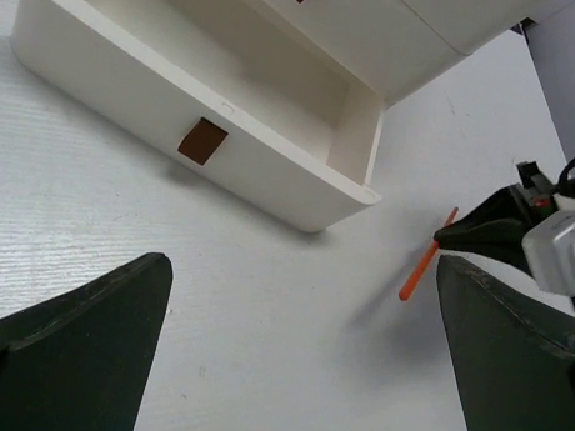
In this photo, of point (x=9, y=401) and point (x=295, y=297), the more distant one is point (x=295, y=297).
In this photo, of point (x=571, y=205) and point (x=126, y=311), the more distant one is point (x=571, y=205).
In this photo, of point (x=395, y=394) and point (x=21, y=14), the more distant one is point (x=395, y=394).
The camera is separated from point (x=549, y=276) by 28.6 cm.
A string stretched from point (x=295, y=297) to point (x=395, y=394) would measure 12.5 cm.
